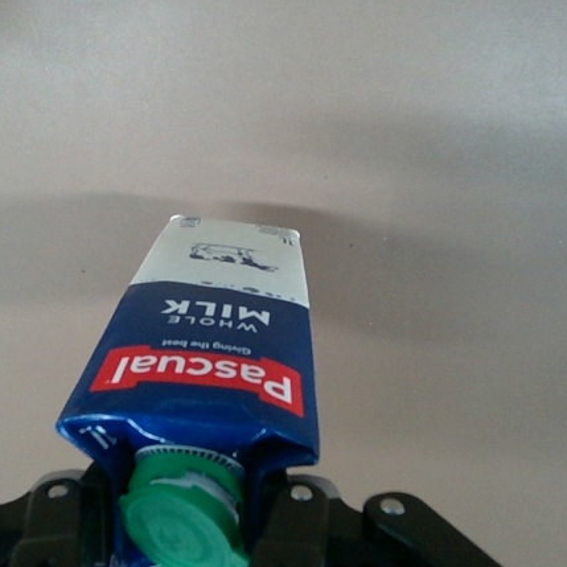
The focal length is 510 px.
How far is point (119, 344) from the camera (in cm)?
14.6
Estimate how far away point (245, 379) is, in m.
0.132
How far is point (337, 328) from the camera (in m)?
0.426
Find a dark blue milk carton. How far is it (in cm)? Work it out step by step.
Pixel: (192, 402)
Endpoints: (68, 401), (315, 401)
Span in the image = 315 − 68 = 247 px
Physical span ≈ 6.2 cm
Depth = focal length × physical span ÷ span in the image = 510 × 6.2 ÷ 247 = 12.8 cm
